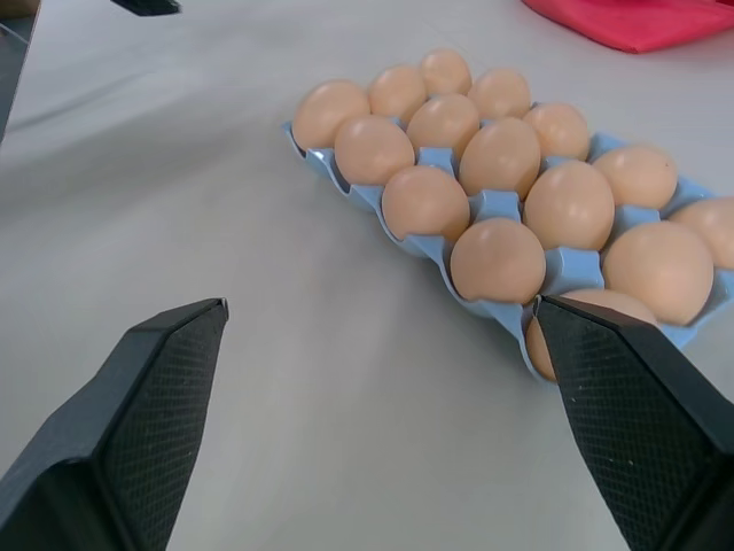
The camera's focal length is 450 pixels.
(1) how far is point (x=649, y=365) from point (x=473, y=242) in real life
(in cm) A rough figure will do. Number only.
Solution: 12
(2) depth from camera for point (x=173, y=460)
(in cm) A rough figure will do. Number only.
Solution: 7
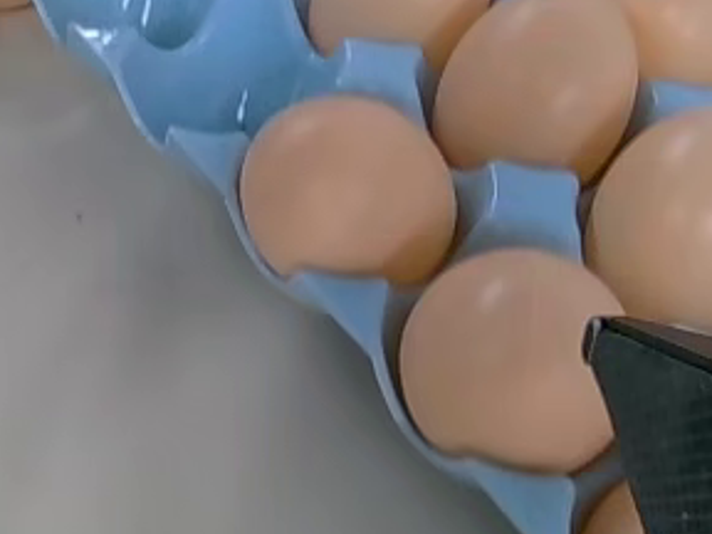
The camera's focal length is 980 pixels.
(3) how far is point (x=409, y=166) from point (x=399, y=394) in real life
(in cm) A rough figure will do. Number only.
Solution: 4
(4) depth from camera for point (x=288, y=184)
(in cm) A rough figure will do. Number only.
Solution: 18
